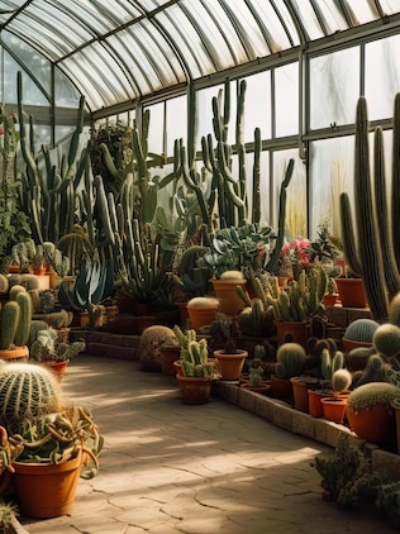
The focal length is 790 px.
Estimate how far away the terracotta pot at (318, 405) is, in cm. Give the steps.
Opposite edges: (319, 389), (319, 417)
Actual size ~ 17.7 cm
Apparent size = 417 - 389 = 28 px
Distance from the camera = focal length * actual size / apparent size = 790 * 17.7 / 28 = 499.4 cm
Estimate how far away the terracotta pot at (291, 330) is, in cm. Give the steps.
Opposite edges: (276, 333), (309, 333)
Actual size ~ 26.0 cm
Apparent size = 309 - 276 = 33 px
Distance from the camera = focal length * actual size / apparent size = 790 * 26.0 / 33 = 622.4 cm
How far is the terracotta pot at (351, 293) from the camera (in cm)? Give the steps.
Opposite edges: (337, 293), (365, 293)
Actual size ~ 23.2 cm
Apparent size = 365 - 337 = 28 px
Distance from the camera = focal length * actual size / apparent size = 790 * 23.2 / 28 = 654.6 cm
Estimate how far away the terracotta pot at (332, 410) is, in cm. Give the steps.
Opposite edges: (336, 396), (336, 423)
Actual size ~ 16.8 cm
Apparent size = 423 - 396 = 27 px
Distance from the camera = focal length * actual size / apparent size = 790 * 16.8 / 27 = 491.6 cm
